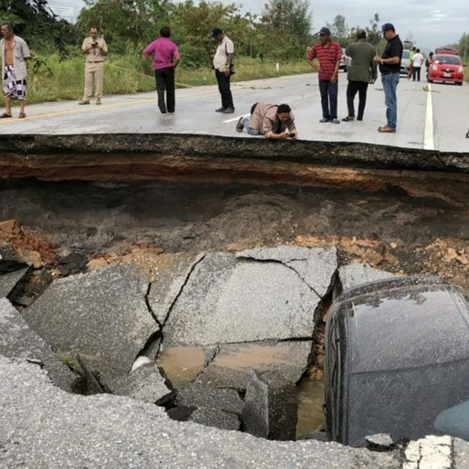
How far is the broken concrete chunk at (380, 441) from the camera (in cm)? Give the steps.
Edge pixels: (365, 442), (394, 442)
Physical span ≈ 14.4 cm
Span in pixels = 394 - 365 = 29 px
Focal length ≈ 590 px
Distance from the camera = focal length × physical span / span in pixels = 590 × 14.4 / 29 = 293.0 cm
